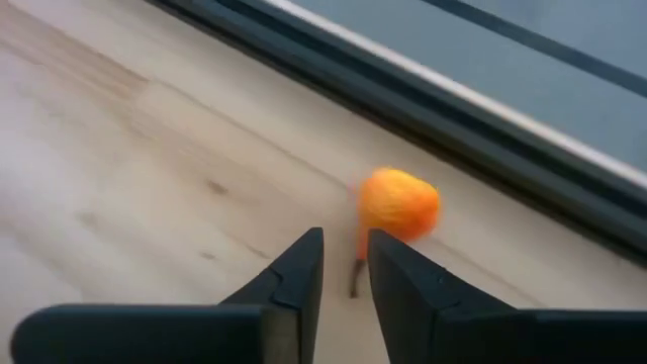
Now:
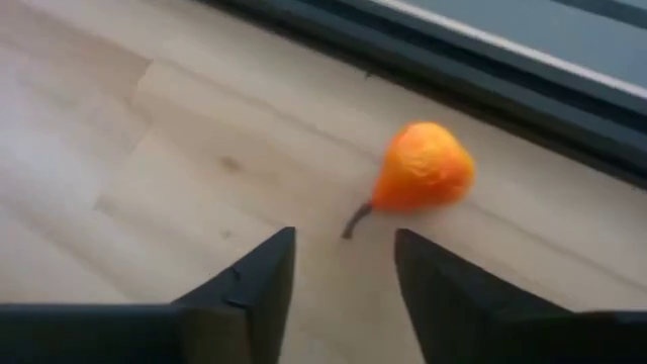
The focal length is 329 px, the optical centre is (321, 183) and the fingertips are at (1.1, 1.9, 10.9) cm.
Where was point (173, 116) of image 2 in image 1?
[165, 136]
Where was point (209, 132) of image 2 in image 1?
[198, 155]
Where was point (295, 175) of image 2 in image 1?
[277, 202]
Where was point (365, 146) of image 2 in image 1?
[345, 181]
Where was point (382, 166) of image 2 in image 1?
[358, 202]
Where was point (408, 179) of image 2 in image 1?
[382, 217]
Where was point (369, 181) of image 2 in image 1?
[345, 214]
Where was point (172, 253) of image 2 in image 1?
[154, 271]
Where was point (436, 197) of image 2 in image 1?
[406, 234]
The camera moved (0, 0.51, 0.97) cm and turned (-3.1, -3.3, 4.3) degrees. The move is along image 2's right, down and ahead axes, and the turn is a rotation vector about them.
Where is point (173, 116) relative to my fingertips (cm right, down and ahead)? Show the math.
In image 1: (165, 136)
Lens distortion: small
Without the rotation = (165, 136) rotated by (3.1, 3.3, -4.3) degrees = (183, 130)
Shift in y = 130 - 116 = 14 px
Pixels from centre = 130 - 183 = -53 px
Depth = (focal length · move down - pixels from centre · move ahead) / shift = (329 · 0.51 - (-53) · 0.97) / 14 = (167.79 - (-51.41)) / 14 = 219.2 / 14 = 15.7 cm
Right of the camera = (x - centre x) · depth / focal length = (173 - 321) · 15.7 / 329 = -7.1 cm
Down from the camera = (y - centre y) · depth / focal length = (116 - 183) · 15.7 / 329 = -3.2 cm
Offset = (right, down, depth) - fingertips = (-7.1, -3.2, 15.7) - (1.1, 1.9, 10.9) = (-8.2, -5.1, 4.8) cm
Is that point where the fingertips would close? no
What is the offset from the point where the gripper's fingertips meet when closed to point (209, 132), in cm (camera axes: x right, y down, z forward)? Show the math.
In image 1: (198, 155)
Lens distortion: small
Without the rotation = (198, 155) rotated by (3.1, 3.3, -4.3) degrees = (216, 146)
Shift in y = 146 - 132 = 14 px
Pixels from centre = 146 - 183 = -37 px
Depth = (focal length · move down - pixels from centre · move ahead) / shift = (329 · 0.51 - (-37) · 0.97) / 14 = (167.79 - (-35.89)) / 14 = 203.68 / 14 = 14.5 cm
Right of the camera = (x - centre x) · depth / focal length = (209 - 321) · 14.5 / 329 = -4.9 cm
Down from the camera = (y - centre y) · depth / focal length = (132 - 183) · 14.5 / 329 = -2.2 cm
Offset = (right, down, depth) - fingertips = (-4.9, -2.2, 14.5) - (1.1, 1.9, 10.9) = (-6.0, -4.1, 3.6) cm
Is that point where the fingertips would close? no
